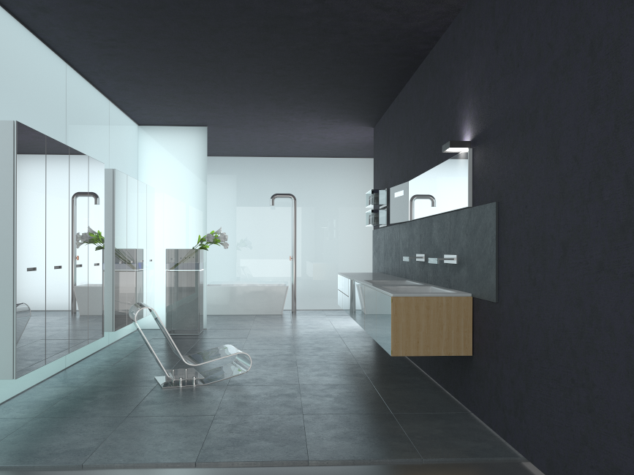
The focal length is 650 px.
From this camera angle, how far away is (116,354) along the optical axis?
29.7 ft

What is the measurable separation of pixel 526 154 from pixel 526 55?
0.70 metres

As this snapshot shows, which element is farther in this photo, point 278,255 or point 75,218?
point 278,255

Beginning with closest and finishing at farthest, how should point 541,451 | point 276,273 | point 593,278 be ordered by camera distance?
point 593,278 → point 541,451 → point 276,273

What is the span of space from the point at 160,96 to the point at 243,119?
1984 millimetres

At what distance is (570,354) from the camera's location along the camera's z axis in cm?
384

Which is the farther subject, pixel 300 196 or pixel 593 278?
pixel 300 196

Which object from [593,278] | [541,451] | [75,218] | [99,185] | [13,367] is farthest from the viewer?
[99,185]

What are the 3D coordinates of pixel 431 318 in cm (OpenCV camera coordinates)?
(103, 72, 577)

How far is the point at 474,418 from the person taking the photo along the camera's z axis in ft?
18.5

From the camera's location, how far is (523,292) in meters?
4.59

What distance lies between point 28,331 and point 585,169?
4793 millimetres

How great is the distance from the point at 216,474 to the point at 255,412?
1.57 m

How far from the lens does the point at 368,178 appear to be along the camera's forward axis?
16.1 metres

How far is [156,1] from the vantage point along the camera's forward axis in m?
6.11

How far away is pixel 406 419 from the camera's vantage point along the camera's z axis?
221 inches

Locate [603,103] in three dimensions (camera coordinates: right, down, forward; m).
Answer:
(1.53, -0.72, 3.47)

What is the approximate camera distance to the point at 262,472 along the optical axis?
431 cm

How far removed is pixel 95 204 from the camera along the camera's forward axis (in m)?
7.90

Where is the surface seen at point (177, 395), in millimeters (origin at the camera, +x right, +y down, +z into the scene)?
(-1406, 1595, 6505)

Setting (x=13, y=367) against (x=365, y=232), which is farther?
(x=365, y=232)

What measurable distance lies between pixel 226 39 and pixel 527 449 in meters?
5.18

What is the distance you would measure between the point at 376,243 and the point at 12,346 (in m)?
7.17
